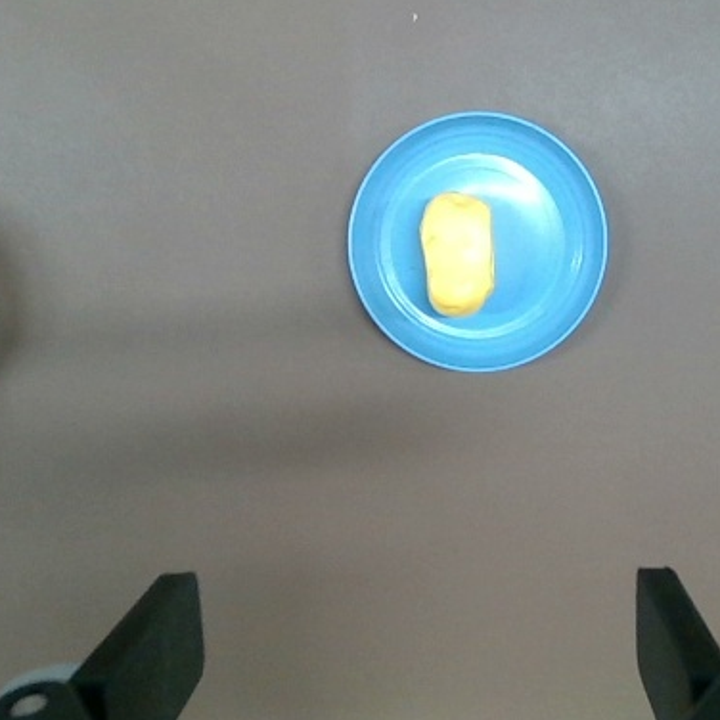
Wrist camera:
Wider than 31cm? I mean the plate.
Nope.
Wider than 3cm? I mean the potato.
Yep.
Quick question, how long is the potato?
Approx. 9.2cm.
